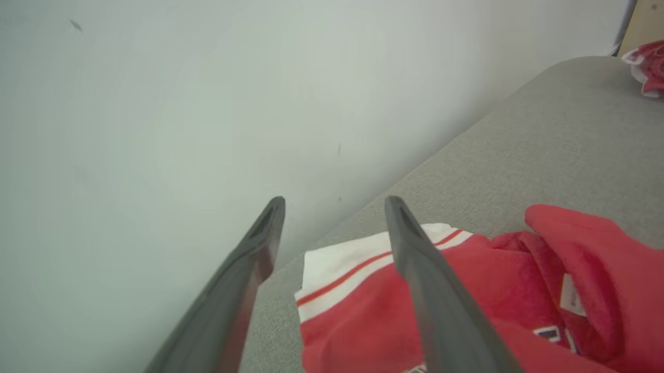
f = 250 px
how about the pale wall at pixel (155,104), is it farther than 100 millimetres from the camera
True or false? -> True
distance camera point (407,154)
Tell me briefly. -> That's 492 millimetres.
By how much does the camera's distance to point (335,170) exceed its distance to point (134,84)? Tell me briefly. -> By about 181 millimetres.
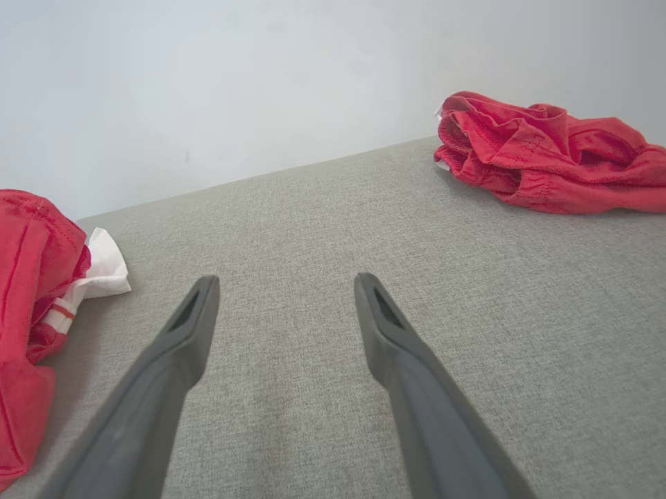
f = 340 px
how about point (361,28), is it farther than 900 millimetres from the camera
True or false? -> False
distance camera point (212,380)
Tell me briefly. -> That's 171 millimetres.
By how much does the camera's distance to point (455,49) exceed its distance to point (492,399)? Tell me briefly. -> By about 379 millimetres.
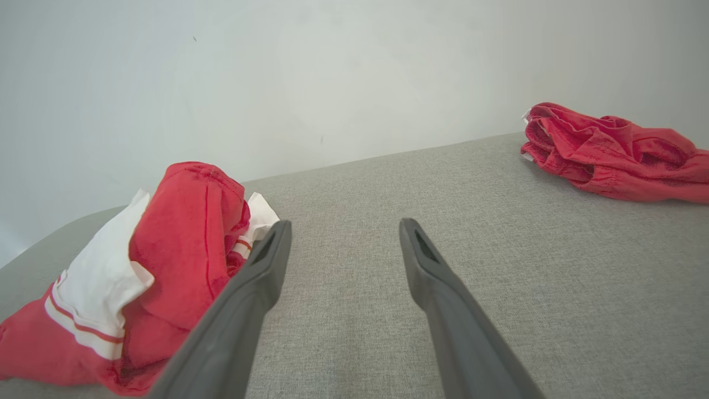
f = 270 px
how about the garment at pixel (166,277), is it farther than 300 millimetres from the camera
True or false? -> False
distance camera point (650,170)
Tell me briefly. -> That's 225 millimetres.
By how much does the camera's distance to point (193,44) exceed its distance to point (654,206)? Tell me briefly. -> By about 297 millimetres.
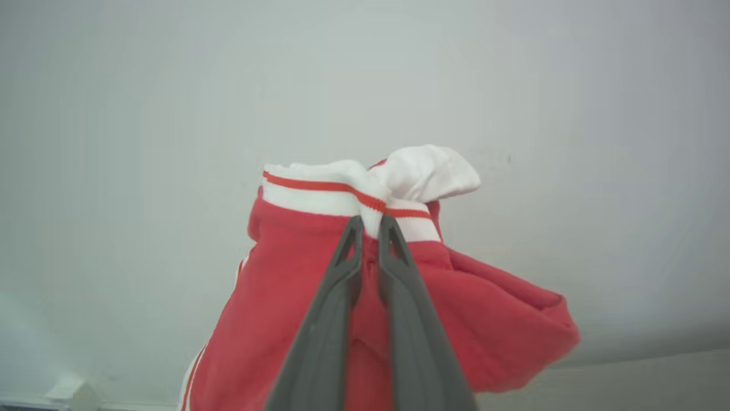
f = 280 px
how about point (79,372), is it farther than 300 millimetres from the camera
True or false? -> True
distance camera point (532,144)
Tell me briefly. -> That's 363 millimetres.
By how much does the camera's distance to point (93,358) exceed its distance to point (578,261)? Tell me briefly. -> By about 77 millimetres.
